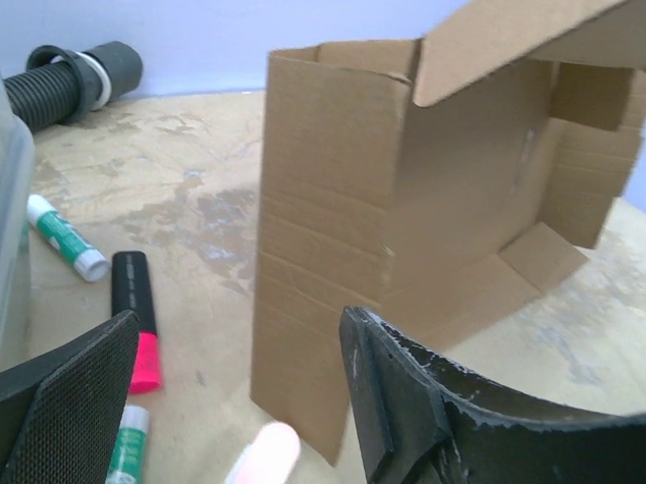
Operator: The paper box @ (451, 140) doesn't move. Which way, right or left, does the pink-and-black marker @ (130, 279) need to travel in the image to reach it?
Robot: Right.
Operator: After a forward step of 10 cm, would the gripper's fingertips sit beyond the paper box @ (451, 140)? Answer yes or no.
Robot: No.
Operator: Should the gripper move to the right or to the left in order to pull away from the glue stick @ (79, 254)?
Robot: Right.
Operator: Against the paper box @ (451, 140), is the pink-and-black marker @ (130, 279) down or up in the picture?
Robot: Down.
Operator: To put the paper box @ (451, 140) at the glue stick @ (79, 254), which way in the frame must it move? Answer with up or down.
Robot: Down.
